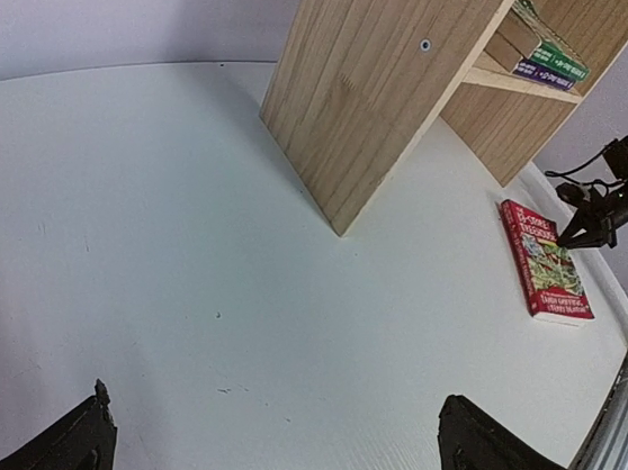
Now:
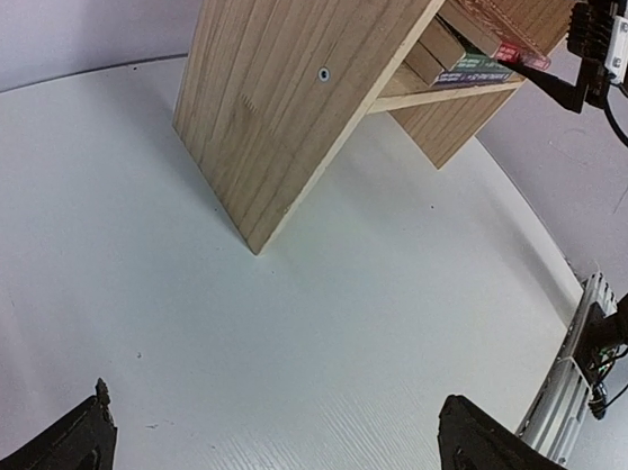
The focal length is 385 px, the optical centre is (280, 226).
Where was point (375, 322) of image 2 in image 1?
[452, 314]
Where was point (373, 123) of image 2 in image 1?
[442, 140]
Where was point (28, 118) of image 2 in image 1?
[118, 92]
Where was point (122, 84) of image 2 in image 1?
[210, 76]
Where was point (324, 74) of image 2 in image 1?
[426, 45]
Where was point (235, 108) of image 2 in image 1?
[332, 88]
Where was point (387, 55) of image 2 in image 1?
[484, 22]
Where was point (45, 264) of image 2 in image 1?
[127, 217]
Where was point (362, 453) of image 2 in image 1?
hidden
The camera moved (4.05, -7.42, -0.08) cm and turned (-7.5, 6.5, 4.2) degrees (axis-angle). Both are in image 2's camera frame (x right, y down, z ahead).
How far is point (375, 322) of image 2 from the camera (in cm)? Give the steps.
In image 1: (452, 314)
Lens distortion: too large to triangulate
Estimated depth ~ 40.7 cm
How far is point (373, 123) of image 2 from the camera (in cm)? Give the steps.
In image 1: (442, 140)
Lens distortion: too large to triangulate
Estimated depth ~ 61.1 cm
